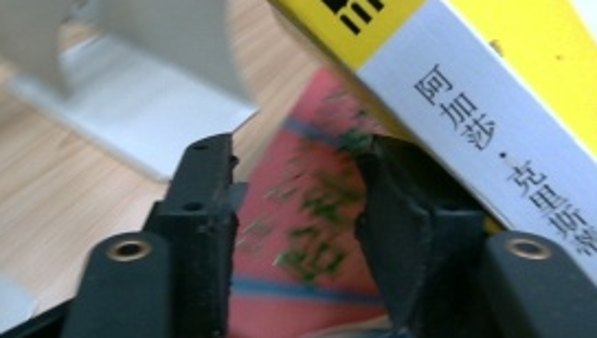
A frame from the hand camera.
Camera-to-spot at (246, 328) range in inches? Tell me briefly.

Somewhere near 5.8 inches.

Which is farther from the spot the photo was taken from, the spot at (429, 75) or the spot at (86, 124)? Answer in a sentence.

I'd go with the spot at (86, 124).

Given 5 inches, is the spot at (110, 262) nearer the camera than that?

Yes.

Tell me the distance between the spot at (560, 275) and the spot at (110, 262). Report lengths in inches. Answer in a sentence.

My estimate is 2.6 inches.

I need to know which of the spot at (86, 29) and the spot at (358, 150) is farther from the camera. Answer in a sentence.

My answer is the spot at (86, 29).

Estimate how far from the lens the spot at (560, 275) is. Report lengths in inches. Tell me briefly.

Depth: 2.7 inches.

